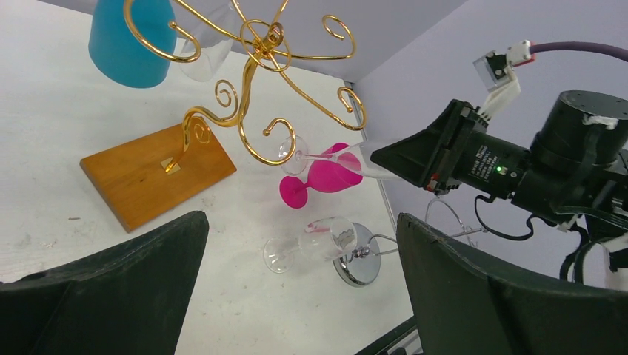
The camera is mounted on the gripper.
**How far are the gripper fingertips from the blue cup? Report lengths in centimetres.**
Close to 29.2 centimetres.

